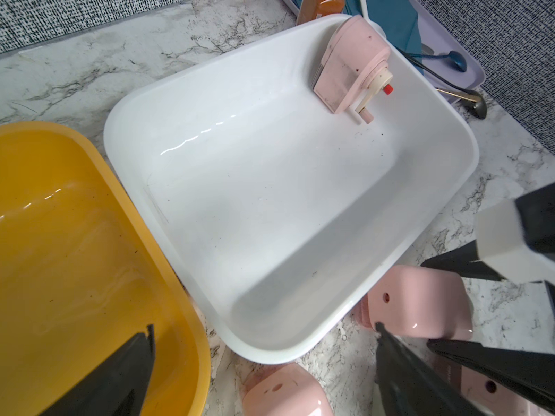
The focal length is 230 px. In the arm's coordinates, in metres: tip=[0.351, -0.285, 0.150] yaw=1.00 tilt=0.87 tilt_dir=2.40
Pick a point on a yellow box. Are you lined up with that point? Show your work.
Yellow box: pixel (27, 234)
Where the gripper would land if lowered vertically: (238, 330)
Gap right in the image ≈ -0.188 m
Gap up in the image ≈ 0.072 m
Image right, in the arm's axes = (cos(yaw), sin(yaw)) = (cos(1.00), sin(1.00)) = (0.540, 0.841)
Image up, in the arm's axes = (-sin(yaw), cos(yaw)) = (-0.841, 0.540)
Move = gap right × image right + gap up × image up = -0.188 × (0.540, 0.841) + 0.072 × (-0.841, 0.540) = (-0.162, -0.119) m
Target = tip + move = (0.351, -0.285) + (-0.162, -0.119) = (0.189, -0.404) m
Length of the move = √((-0.162)² + (-0.119)²) = 0.201 m
Lined up (within 0.02 m)? 0.201 ≥ 0.02, so no
